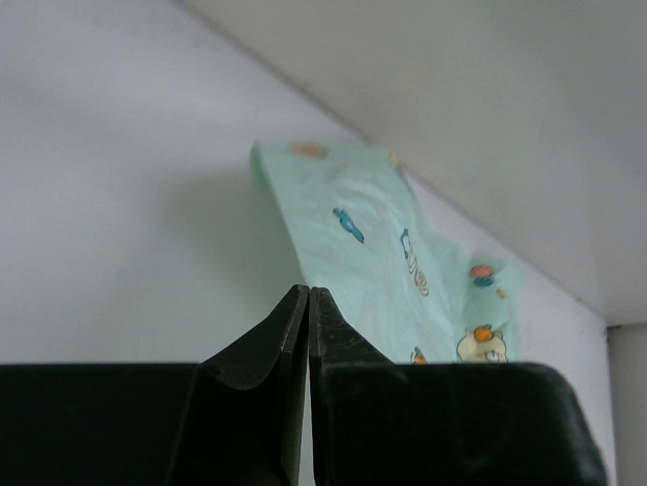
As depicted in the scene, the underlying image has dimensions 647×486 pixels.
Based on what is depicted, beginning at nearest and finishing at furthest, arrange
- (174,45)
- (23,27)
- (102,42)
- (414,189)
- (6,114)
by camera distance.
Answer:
1. (6,114)
2. (23,27)
3. (102,42)
4. (174,45)
5. (414,189)

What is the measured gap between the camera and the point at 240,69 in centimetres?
47.2

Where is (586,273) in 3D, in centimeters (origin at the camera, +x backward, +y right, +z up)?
(-70.3, 45.9, -5.3)

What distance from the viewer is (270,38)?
46.5 cm

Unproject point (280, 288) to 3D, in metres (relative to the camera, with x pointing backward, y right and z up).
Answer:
(-0.424, -0.045, -0.048)

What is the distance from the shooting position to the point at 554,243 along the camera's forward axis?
65.3cm

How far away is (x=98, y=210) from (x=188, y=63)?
192 mm

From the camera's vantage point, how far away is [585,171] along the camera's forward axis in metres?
0.509

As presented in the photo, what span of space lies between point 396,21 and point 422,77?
2.82 inches

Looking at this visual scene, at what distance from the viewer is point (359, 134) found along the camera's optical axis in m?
0.556

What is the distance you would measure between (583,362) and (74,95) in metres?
0.862

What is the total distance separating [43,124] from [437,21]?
36.8 centimetres

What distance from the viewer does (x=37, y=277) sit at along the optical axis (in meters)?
0.310

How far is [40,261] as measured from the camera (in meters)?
0.314

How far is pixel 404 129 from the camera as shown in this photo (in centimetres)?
52.9

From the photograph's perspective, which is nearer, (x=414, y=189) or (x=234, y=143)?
(x=234, y=143)

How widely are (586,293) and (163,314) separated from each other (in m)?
0.757

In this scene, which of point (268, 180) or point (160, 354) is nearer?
point (160, 354)

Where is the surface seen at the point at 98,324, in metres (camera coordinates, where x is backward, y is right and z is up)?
(-0.324, -0.180, -0.065)

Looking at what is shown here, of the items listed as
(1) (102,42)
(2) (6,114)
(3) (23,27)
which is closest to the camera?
(2) (6,114)

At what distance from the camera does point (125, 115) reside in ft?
1.254

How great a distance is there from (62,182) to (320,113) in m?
0.308

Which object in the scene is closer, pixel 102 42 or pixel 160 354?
pixel 160 354
